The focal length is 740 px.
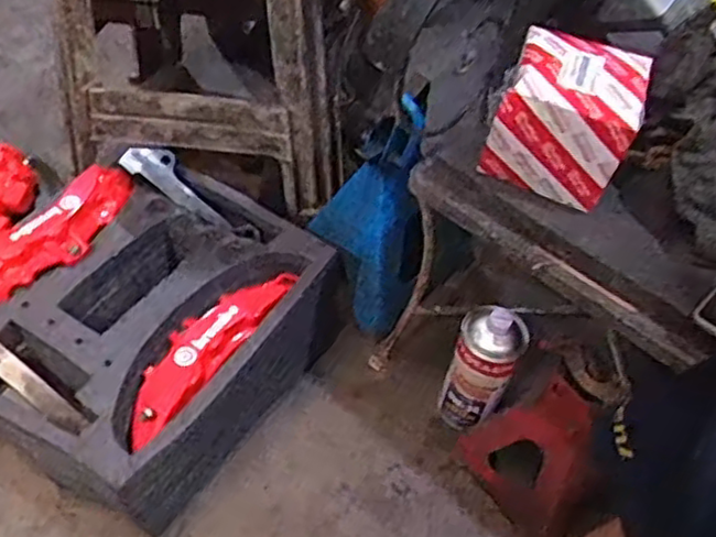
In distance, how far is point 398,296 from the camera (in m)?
1.12

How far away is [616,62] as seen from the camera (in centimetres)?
74.5

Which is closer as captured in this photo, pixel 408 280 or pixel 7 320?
pixel 7 320

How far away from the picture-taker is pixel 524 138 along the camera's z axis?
0.72 metres

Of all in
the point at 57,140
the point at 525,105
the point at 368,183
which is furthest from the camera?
the point at 57,140

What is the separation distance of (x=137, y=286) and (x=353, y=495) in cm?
40.8

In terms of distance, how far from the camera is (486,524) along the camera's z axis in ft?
3.21

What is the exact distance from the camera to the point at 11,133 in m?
1.35

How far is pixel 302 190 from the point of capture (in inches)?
45.92

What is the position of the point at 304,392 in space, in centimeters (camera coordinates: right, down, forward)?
(-7.5, 17.5, 104.6)

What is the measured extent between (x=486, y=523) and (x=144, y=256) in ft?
1.91

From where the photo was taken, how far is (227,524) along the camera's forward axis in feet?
3.03

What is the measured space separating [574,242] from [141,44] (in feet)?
3.32

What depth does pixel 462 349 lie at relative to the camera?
3.091ft

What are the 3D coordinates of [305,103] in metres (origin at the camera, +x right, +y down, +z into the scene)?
(-0.075, -0.235, 1.057)

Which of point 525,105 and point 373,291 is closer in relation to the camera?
point 525,105

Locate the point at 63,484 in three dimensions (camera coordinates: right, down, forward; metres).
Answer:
(-0.377, 0.277, 0.949)

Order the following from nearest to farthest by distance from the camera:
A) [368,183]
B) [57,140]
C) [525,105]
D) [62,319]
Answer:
1. [525,105]
2. [62,319]
3. [368,183]
4. [57,140]

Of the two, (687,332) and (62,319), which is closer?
(687,332)

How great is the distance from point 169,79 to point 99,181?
493mm

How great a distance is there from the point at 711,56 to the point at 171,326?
2.320 ft

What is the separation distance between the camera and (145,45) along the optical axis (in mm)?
1431

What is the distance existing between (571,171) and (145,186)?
2.011ft
